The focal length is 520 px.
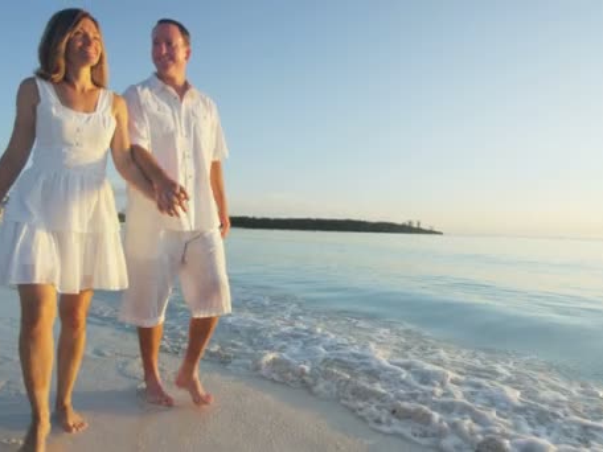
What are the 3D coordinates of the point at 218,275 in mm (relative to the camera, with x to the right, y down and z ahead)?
(-457, 275, 2865)

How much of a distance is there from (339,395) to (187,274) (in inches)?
48.0

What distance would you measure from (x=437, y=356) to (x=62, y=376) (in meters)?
3.10

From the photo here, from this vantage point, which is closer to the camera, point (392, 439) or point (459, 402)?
point (392, 439)

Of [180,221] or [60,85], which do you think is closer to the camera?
[60,85]

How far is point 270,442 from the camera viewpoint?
8.05ft

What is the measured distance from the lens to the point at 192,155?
2833mm

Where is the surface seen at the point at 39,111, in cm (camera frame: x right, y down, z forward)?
(-110, -48, 217)

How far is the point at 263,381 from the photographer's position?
3455mm

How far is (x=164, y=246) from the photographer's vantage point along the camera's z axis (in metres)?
2.81

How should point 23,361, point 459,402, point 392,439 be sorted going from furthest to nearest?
point 459,402 > point 392,439 > point 23,361

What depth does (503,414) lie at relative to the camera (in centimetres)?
306

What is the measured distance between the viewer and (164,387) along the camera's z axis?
10.4 ft

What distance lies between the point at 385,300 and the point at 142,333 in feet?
17.4

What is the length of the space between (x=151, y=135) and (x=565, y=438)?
108 inches

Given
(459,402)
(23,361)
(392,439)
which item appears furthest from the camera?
(459,402)

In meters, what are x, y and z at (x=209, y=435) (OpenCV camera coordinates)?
(-0.44, 1.01, 2.49)

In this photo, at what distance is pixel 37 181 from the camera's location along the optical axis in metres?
2.18

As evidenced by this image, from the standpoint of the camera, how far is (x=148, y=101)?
271 cm

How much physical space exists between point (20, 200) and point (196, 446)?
1.32m

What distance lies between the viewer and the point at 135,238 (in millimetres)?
2780

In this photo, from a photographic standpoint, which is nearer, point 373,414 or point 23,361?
point 23,361

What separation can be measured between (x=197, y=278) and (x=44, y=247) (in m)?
0.91
